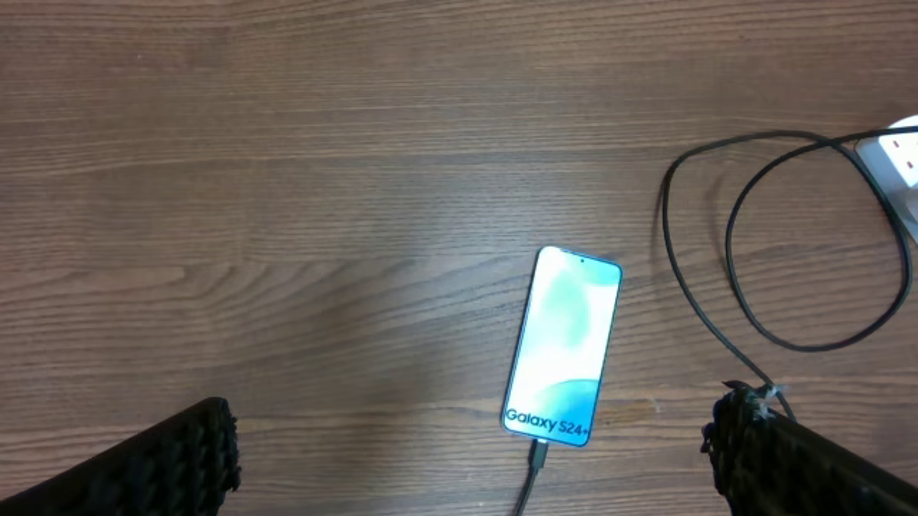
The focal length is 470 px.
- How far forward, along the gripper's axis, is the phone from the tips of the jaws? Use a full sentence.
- The gripper's remaining advance to be level with the phone is 23.6 cm.
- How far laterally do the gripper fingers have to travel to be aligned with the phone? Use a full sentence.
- The lateral shift required before the jaws line up with the phone is 8.0 cm right.
